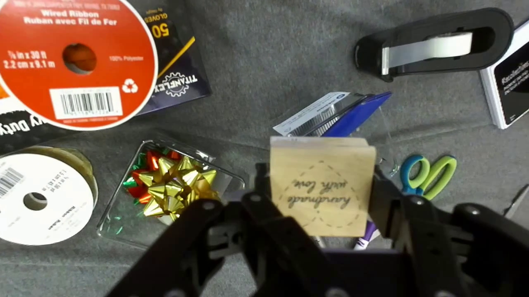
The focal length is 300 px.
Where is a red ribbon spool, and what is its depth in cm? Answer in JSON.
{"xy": [111, 78], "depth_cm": 21.4}
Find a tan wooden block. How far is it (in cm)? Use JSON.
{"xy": [322, 165], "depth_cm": 15.9}
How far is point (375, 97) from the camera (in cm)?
29.4
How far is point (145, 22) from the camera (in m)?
0.211
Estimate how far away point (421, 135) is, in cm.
43.2
